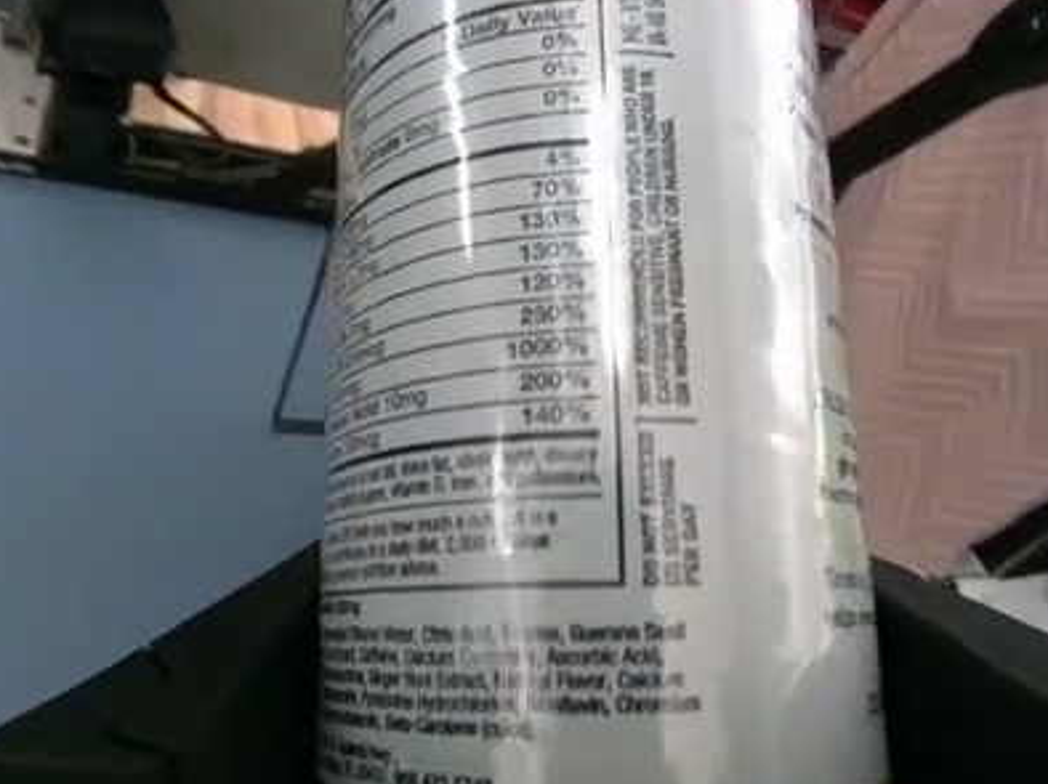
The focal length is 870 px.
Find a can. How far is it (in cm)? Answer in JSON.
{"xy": [591, 423], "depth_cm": 7.1}
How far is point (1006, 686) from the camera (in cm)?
6.9
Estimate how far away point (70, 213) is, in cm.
70.9
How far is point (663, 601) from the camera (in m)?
0.069
